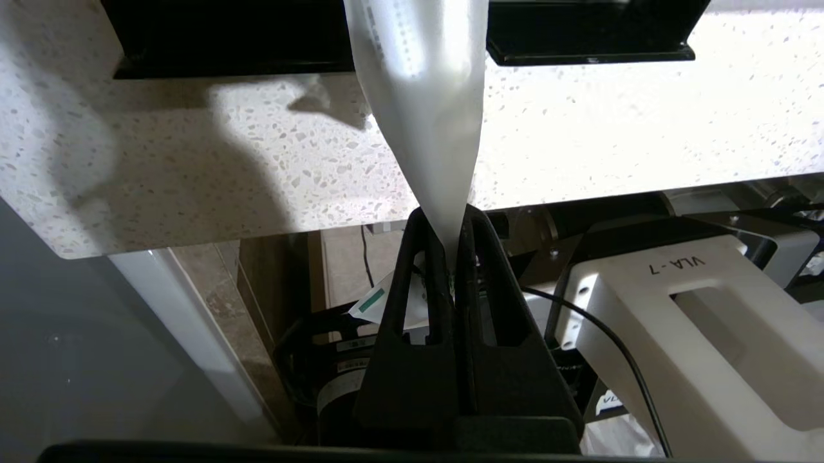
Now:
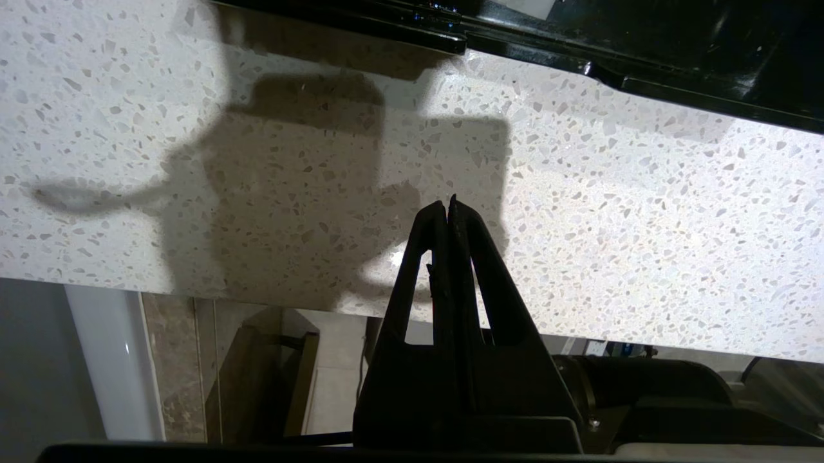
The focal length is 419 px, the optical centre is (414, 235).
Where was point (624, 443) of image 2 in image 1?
[577, 264]
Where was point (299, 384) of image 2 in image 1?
[311, 257]
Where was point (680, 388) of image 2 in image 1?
[627, 209]
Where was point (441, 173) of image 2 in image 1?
hidden
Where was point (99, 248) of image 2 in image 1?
[140, 225]
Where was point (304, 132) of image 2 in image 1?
[271, 109]
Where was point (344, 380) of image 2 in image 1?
[350, 244]
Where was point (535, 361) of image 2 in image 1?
on the gripper
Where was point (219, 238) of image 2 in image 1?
[229, 198]
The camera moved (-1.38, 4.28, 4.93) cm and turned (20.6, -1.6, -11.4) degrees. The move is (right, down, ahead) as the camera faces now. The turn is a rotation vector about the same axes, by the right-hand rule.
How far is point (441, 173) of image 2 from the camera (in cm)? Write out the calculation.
Match in image 1: hidden, so can't triangulate
Depth ≈ 17.6 cm
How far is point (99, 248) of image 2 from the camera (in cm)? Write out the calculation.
Match in image 1: (140, 225)
Lens distortion: small
Corrected for the turn = (140, 225) rotated by (-20.6, 1.6, 11.4) degrees = (140, 323)
Parallax in y = 323 − 248 = 75 px
Pixels from centre = 323 − 235 = 88 px
Depth = (focal length × move down − pixels from centre × move ahead) ÷ parallax = (419 × 4.28 − 88 × 4.93) ÷ 75 = (1793.32 − 433.84) ÷ 75 = 1359.48 ÷ 75 = 18.1 cm
